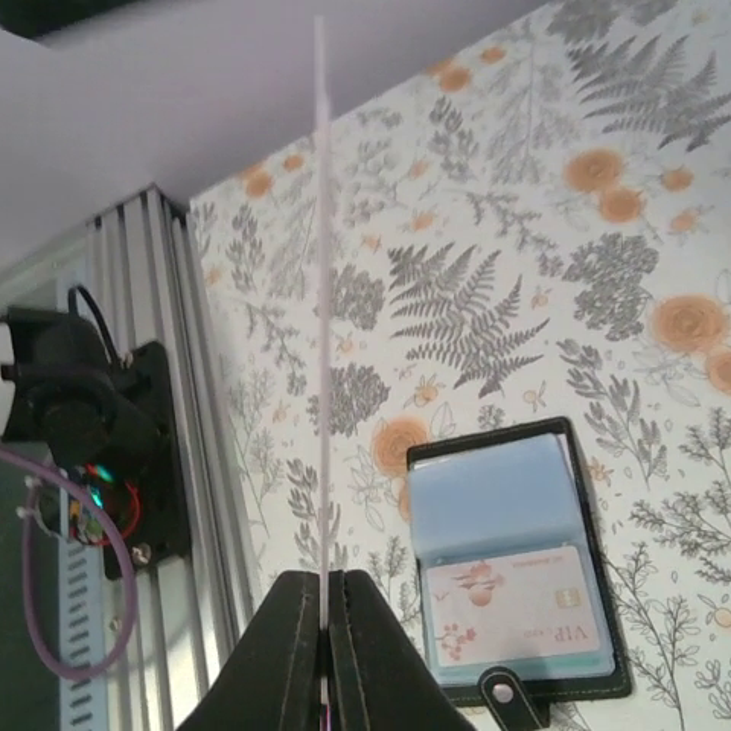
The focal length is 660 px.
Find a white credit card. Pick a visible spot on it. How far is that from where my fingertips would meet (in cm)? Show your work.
Where the fingertips would meet: at (332, 604), depth ~ 9.5 cm
White credit card: at (512, 600), depth ~ 36.0 cm
Forward = object depth - fingertip depth = 36.0 - 9.5 = 26.5 cm
Right of the fingertips ~ 10.5 cm
Down from the fingertips ~ 9.3 cm
Total distance = sqrt(forward**2 + right**2 + down**2) = sqrt(26.5**2 + 10.5**2 + 9.3**2) = 30.0 cm
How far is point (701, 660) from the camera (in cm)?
32.2
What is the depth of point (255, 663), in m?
0.065
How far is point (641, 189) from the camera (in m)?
0.458
